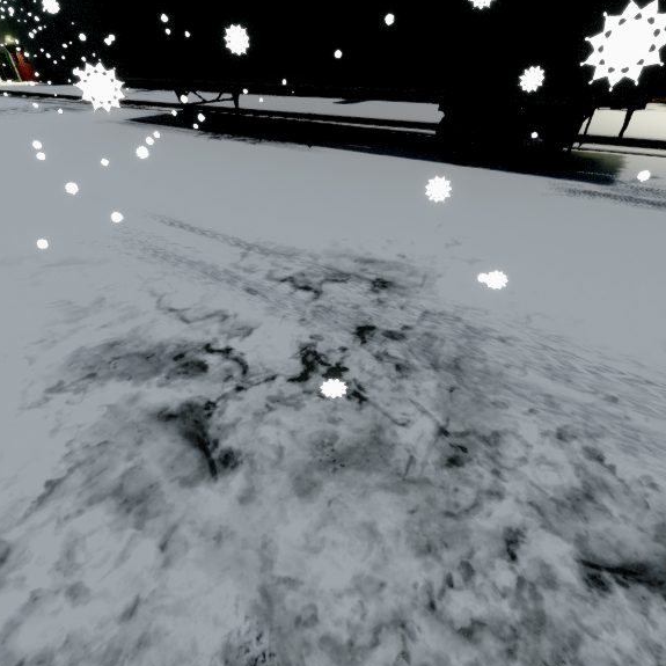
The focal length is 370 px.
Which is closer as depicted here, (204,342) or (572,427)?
(572,427)

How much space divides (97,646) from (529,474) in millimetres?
2220

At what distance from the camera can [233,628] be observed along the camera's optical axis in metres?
1.56

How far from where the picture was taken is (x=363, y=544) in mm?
1825

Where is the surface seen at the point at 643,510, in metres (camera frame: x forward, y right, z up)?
(1.98, 1.61, -0.92)

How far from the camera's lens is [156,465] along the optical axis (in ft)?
7.04

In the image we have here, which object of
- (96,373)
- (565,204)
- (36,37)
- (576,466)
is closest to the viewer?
(576,466)

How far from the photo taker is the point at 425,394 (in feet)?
8.57

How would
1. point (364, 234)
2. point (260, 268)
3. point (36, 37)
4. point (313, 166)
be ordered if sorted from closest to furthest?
point (260, 268)
point (364, 234)
point (313, 166)
point (36, 37)

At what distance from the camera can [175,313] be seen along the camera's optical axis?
134 inches

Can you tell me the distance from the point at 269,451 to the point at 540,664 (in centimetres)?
151

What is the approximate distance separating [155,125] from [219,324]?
12.5 meters

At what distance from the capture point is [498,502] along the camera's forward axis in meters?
2.00

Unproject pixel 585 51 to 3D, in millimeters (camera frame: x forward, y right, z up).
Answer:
(5840, 3945, 4408)

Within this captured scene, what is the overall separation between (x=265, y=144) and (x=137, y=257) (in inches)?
266

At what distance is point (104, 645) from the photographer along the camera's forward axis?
1505 mm

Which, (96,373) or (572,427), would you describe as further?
(96,373)

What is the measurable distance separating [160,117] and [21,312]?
541 inches

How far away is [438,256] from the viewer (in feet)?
14.1

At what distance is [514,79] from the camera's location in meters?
6.50

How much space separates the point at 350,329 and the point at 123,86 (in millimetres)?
29011

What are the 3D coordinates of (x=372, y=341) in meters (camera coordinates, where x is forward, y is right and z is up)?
(3.08, 0.32, -0.06)

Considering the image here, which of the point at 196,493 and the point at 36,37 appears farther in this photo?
the point at 36,37
